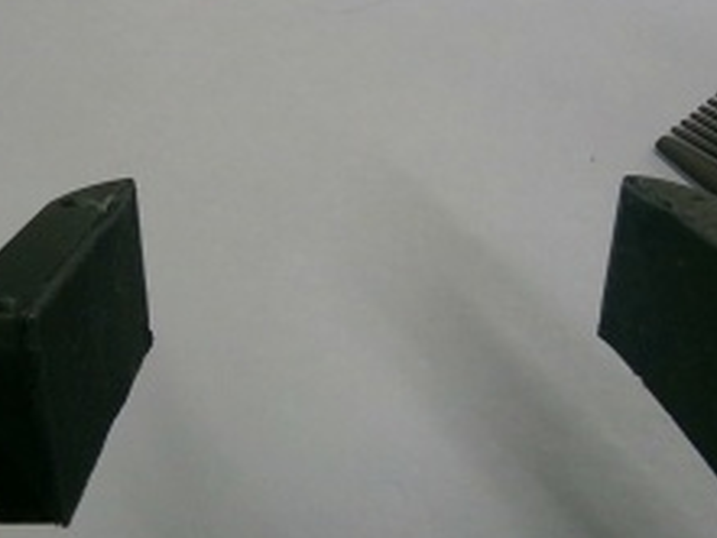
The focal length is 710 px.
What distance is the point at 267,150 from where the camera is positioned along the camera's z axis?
0.190m

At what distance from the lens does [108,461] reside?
16.1cm

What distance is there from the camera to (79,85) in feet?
0.733

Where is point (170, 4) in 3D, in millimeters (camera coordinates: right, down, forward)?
(-63, -89, 230)

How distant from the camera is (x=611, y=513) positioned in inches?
5.14

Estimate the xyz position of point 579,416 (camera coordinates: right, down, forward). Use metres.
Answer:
(0.042, 0.028, 0.139)

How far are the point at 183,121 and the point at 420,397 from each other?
110 millimetres

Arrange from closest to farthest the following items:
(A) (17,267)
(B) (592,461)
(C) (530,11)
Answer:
(A) (17,267)
(B) (592,461)
(C) (530,11)

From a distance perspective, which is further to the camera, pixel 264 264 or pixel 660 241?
pixel 264 264

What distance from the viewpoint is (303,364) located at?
0.522 feet

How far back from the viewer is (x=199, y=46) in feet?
0.710

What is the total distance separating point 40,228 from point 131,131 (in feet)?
0.421

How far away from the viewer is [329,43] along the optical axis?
203mm

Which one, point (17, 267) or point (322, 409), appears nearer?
point (17, 267)

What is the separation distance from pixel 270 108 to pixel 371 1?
45mm

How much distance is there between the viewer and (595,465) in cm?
13.5

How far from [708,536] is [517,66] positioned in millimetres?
115

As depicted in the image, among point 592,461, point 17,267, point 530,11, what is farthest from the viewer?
point 530,11

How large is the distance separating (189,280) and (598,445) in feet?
0.334

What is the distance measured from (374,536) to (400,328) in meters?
0.043

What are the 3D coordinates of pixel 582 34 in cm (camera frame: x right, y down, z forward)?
(5.7, -6.1, 18.1)

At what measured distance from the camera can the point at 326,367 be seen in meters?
0.157

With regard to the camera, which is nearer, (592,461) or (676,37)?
(592,461)
